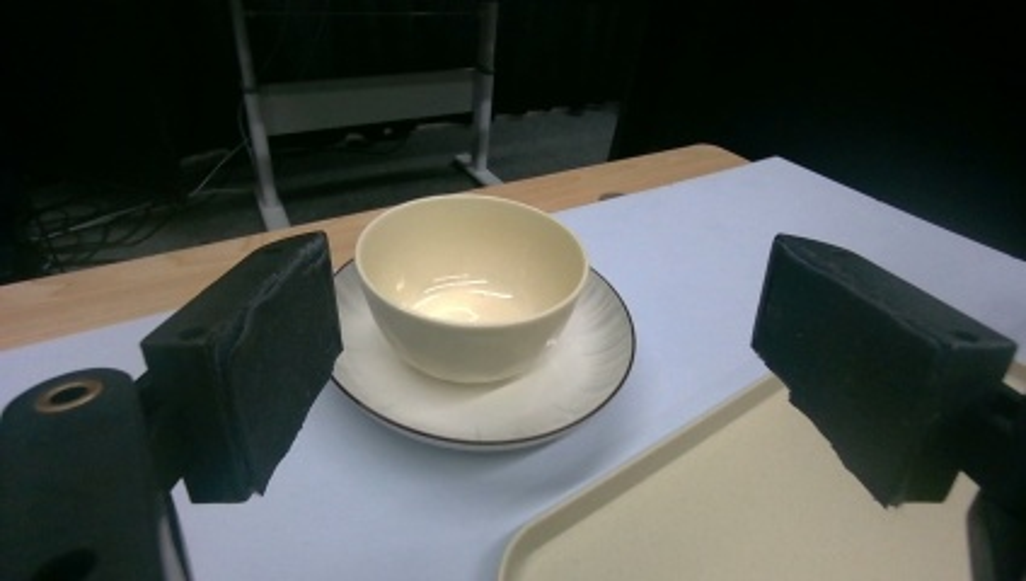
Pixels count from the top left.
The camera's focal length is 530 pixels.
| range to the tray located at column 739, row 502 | 252 millimetres |
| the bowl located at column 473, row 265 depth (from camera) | 337 millimetres |
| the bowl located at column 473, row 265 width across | 110 millimetres |
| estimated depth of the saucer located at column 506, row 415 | 273 millimetres |
